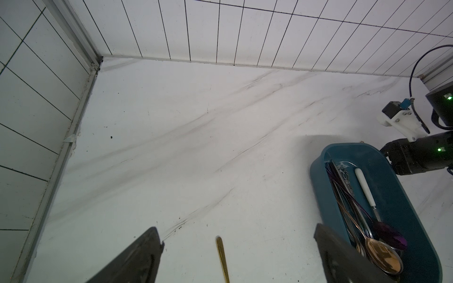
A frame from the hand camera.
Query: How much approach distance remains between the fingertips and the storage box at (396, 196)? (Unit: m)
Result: 0.167 meters.
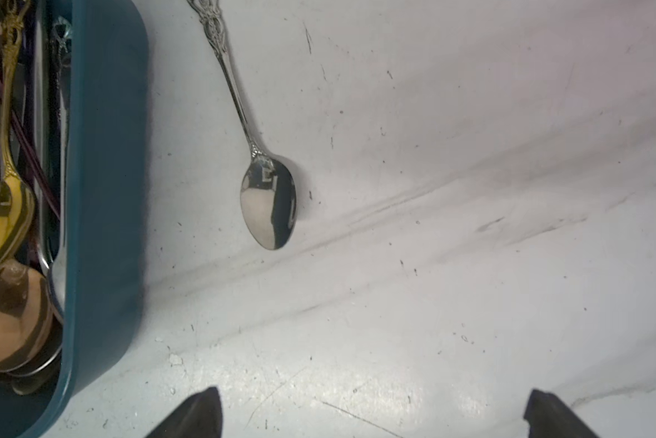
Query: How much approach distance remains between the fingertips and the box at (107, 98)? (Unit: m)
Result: 0.124 meters.
